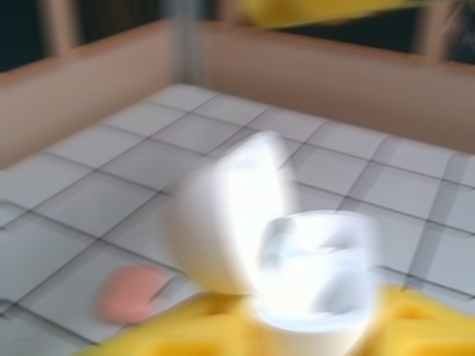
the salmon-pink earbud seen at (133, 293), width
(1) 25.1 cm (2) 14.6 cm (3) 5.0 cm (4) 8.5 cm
(3) 5.0 cm
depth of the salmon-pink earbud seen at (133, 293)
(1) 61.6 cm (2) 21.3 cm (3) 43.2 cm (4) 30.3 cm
(3) 43.2 cm
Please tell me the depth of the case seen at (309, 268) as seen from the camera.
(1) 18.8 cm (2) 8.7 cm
(2) 8.7 cm
